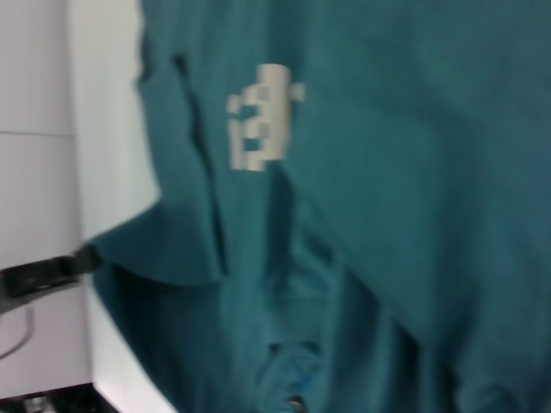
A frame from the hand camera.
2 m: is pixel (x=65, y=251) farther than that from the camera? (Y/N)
N
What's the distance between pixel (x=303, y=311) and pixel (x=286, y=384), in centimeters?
Roughly 5.5 cm.
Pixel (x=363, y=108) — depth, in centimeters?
Close to 23.0 cm.
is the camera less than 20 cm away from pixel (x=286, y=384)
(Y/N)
N
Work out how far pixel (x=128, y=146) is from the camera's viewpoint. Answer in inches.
Roughly 23.0 in from the viewpoint.
